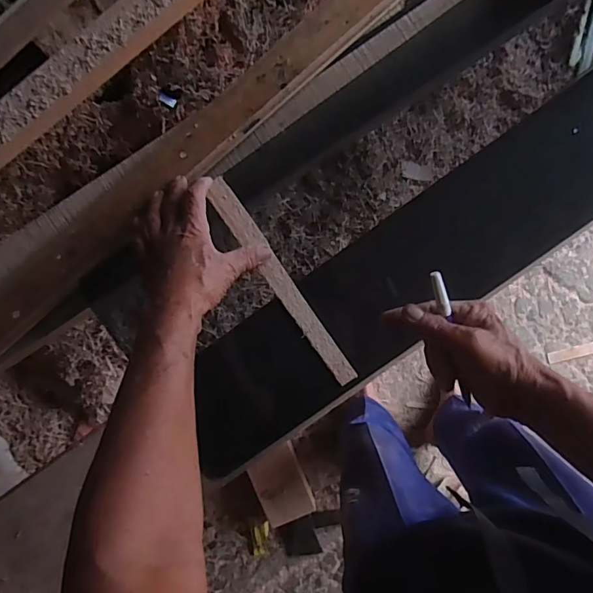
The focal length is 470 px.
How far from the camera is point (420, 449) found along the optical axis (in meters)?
1.190

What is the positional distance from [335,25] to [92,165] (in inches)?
21.40

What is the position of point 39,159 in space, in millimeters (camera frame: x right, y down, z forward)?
(-445, -237, 815)

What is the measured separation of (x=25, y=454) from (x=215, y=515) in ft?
1.583

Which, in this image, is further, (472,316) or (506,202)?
(506,202)

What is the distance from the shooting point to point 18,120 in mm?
590

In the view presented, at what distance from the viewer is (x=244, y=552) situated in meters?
1.183

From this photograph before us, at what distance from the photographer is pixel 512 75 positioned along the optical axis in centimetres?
112.0

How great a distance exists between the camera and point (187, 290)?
427 millimetres

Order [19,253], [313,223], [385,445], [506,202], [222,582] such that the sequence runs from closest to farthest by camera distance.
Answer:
[506,202], [19,253], [385,445], [313,223], [222,582]

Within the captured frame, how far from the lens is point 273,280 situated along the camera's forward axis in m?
0.518

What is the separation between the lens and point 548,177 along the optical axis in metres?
0.503

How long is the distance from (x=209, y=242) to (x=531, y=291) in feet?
3.296

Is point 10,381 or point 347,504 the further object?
point 10,381

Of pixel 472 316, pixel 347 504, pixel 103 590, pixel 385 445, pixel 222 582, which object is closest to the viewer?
pixel 103 590

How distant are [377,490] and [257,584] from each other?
791 mm

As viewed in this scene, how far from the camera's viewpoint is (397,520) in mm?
518

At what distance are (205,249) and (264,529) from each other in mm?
955

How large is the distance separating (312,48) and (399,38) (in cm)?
10.3

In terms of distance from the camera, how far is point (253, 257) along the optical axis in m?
0.499

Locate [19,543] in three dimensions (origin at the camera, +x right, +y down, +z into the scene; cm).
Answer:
(-32.4, 29.0, 53.9)

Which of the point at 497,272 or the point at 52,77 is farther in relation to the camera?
the point at 52,77

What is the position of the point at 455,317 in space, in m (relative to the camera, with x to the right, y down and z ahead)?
(0.140, 0.019, 0.410)
